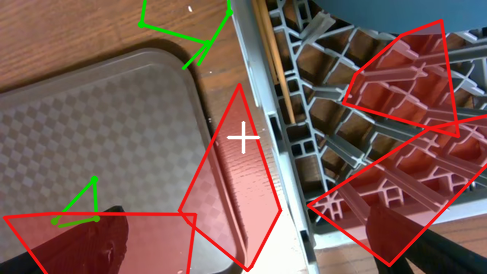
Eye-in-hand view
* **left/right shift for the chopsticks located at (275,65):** 3.2 cm to the right.
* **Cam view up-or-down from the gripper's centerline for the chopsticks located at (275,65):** Up.
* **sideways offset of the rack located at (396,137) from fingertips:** 14.7 cm to the right.
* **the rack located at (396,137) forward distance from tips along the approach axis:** 14.2 cm.
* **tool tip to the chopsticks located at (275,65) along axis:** 17.5 cm.
